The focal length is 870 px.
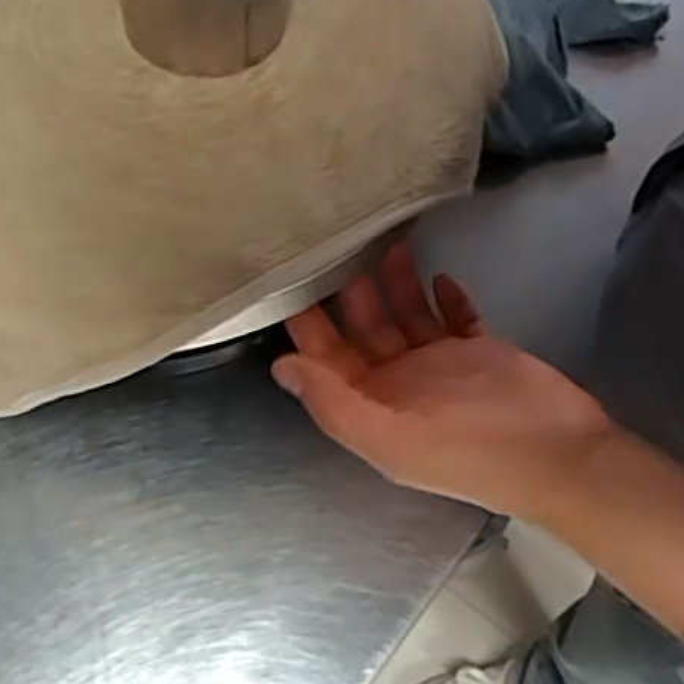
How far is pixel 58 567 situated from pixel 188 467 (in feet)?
0.23

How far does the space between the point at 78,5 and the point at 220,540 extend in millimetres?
234

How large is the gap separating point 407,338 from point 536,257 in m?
0.16

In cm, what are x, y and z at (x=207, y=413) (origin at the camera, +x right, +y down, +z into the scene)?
(-6.5, 3.5, 42.4)

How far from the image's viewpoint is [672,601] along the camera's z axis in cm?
28.0

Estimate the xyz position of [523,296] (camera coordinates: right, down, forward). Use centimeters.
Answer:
(10.0, -2.5, 47.6)

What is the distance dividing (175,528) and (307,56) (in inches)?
8.34

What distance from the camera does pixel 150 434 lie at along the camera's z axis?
415 millimetres

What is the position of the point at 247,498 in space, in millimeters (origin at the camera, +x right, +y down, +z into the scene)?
(-43, 72, 401)

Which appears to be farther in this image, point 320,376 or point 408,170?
point 408,170

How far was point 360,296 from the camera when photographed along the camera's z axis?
351 millimetres

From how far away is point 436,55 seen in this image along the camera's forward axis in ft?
1.18

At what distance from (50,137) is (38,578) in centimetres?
18.8

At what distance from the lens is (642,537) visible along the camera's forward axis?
279 millimetres

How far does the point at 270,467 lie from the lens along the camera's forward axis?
1.346 ft

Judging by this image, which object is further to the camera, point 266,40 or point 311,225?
point 266,40

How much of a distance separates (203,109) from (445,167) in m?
0.10

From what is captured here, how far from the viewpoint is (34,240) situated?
0.30m

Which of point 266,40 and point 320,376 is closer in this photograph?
point 320,376

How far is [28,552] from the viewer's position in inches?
15.11

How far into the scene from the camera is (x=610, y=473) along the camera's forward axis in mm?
290
